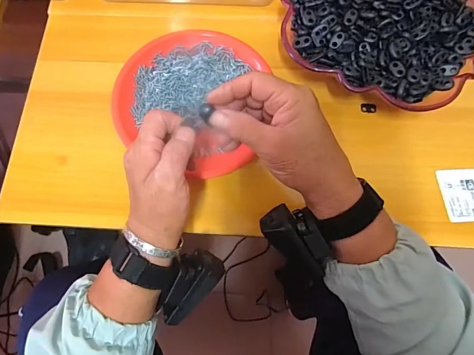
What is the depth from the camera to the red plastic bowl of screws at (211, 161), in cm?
39.2
